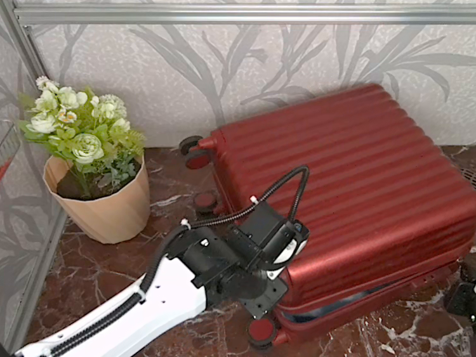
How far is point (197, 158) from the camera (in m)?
0.943
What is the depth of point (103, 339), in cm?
44.7
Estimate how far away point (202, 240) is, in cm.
53.7
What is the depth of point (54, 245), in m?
1.084
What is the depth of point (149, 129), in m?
1.211
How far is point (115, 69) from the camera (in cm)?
108.5
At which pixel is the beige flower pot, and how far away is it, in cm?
(107, 203), 91.2 cm
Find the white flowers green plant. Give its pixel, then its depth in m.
(103, 149), 0.870 m
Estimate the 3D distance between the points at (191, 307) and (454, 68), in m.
0.884
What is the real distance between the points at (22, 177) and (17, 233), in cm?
12.5
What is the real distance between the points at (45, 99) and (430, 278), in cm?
78.6
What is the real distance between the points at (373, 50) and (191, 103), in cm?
45.5
